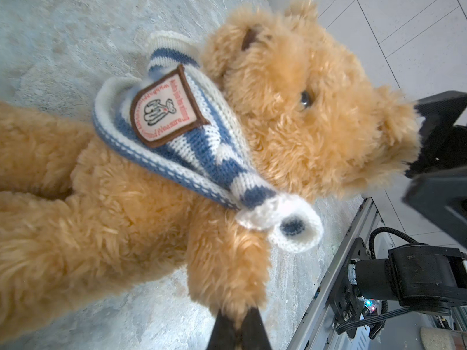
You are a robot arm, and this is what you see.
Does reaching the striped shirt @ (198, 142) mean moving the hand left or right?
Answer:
left
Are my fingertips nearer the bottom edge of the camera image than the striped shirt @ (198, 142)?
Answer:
yes
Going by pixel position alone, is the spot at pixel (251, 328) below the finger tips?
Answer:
yes
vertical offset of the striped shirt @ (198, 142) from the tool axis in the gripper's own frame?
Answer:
up 6.5 centimetres
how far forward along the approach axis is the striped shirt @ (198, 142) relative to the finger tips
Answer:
approximately 2.4 centimetres
